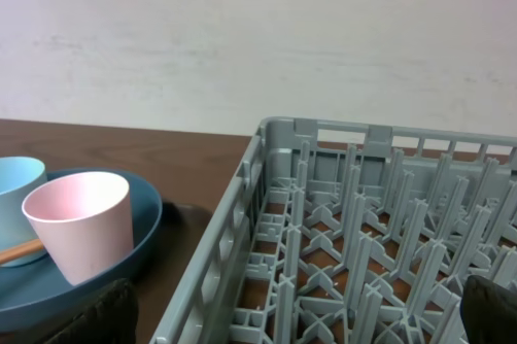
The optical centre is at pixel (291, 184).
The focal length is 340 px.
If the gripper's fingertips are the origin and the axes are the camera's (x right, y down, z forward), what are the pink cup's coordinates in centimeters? [-19.1, -1.2, 20.0]
